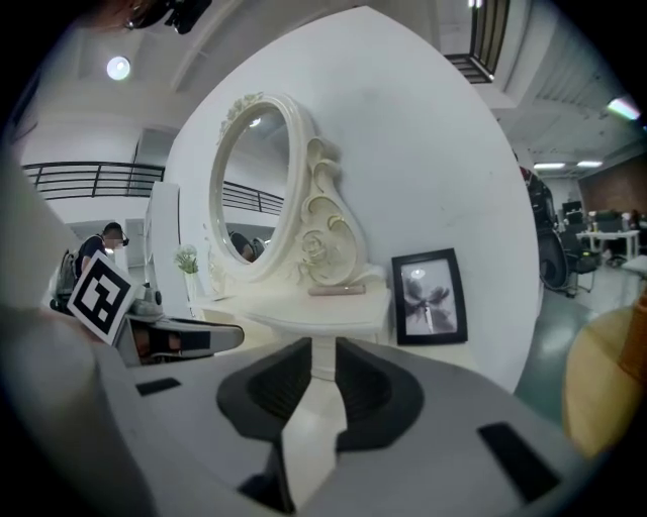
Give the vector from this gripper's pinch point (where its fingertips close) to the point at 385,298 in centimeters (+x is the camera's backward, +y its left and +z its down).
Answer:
(-10.6, -9.7, 0.4)

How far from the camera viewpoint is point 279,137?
1.249 feet

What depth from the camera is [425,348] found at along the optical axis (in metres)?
0.192

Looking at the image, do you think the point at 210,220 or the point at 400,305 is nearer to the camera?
the point at 400,305

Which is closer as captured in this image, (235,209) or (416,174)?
(416,174)

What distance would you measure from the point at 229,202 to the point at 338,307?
0.607 metres

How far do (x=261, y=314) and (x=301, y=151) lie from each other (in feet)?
1.091

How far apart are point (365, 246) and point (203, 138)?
104.1 cm

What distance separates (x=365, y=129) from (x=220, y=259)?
1.962ft

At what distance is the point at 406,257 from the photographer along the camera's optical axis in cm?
25.6

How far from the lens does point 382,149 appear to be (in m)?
0.263

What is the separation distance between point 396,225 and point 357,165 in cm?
15.6

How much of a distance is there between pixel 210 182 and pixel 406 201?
726mm

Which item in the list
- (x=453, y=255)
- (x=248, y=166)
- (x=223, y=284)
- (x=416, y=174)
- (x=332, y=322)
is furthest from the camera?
(x=223, y=284)

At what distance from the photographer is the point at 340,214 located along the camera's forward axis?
27.4 cm

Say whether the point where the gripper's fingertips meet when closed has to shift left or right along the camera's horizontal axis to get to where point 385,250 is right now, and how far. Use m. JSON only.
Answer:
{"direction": "right", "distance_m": 0.124}

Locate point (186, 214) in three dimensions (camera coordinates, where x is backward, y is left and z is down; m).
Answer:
(-0.647, 0.754, -0.250)

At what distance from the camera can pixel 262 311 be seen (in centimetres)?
24.7

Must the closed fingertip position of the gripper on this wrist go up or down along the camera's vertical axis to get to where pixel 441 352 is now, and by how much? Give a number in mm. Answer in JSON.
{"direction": "down", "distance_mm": 84}

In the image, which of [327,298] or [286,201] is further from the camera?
[286,201]

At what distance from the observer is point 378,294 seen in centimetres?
23.5

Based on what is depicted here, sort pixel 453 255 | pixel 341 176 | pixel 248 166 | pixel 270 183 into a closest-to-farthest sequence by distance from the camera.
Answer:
pixel 453 255 < pixel 341 176 < pixel 270 183 < pixel 248 166

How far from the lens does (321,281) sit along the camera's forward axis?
30.7 cm

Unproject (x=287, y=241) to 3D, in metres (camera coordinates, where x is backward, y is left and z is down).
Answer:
(-0.337, 0.083, -0.041)

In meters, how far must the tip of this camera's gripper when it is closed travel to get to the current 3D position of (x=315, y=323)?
0.065

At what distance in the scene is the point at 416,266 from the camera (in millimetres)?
244

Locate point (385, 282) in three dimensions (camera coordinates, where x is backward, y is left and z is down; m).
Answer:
(-0.258, -0.108, 0.039)
